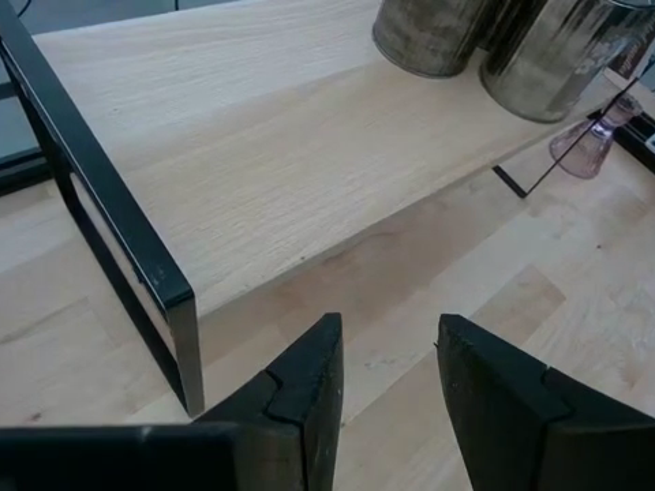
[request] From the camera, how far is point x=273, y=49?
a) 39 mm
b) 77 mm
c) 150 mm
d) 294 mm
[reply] d
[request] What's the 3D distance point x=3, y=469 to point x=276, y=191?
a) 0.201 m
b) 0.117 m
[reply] a
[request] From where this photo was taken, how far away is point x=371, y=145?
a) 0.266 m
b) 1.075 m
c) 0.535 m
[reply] a
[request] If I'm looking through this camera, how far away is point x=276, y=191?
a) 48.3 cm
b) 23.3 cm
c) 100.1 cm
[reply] b
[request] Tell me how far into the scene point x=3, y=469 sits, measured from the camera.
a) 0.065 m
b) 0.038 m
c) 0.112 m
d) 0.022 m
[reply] b
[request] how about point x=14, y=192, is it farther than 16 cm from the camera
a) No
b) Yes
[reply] b
